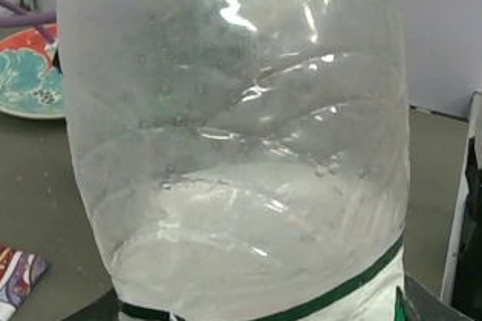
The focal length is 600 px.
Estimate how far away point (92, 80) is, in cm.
8.6
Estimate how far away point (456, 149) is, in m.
0.763
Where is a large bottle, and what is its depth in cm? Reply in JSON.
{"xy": [230, 29], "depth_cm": 8.0}
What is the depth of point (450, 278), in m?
0.611
